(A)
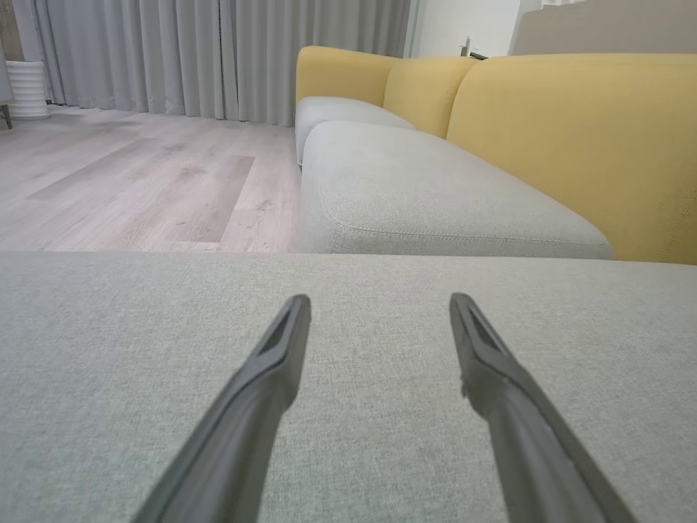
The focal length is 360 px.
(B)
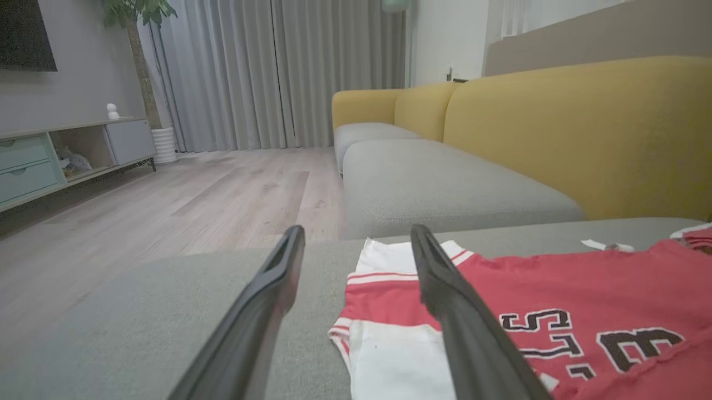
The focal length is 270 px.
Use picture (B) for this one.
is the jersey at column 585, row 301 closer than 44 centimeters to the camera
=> Yes.
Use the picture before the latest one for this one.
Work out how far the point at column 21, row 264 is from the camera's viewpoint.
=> Approximately 30.6 centimeters.
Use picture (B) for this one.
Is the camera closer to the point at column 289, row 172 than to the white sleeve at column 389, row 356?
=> No.
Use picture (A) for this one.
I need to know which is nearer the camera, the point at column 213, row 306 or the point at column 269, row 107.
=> The point at column 213, row 306.
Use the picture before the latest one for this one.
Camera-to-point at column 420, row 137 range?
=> Approximately 125.2 centimeters.
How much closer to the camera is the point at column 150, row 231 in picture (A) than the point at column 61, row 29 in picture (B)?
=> 70.0 centimeters.
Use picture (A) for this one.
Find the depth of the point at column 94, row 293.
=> Approximately 26.2 centimeters.
